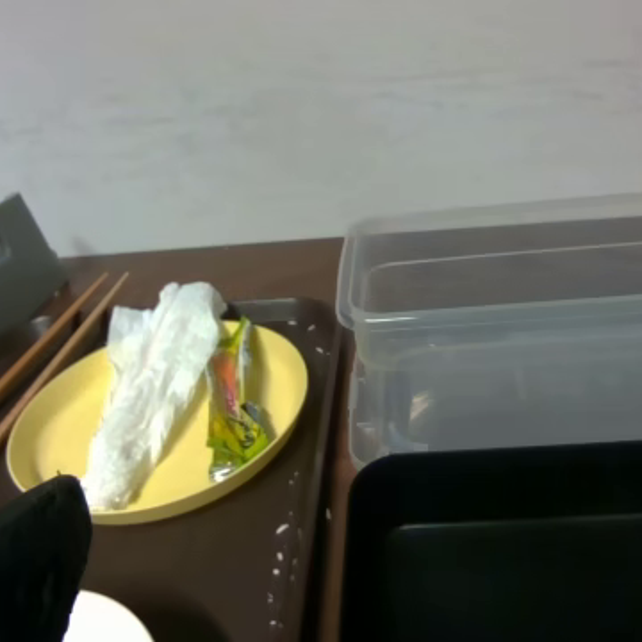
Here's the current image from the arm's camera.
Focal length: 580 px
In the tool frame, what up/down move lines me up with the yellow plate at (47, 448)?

5.9 inches down.

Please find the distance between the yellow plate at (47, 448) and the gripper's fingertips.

13.1 inches.

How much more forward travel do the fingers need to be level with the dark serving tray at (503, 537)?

5.5 inches.

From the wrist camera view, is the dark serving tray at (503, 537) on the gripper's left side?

No.

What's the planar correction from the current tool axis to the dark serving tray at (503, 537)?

2.6 inches to the right, then 5.6 inches down.

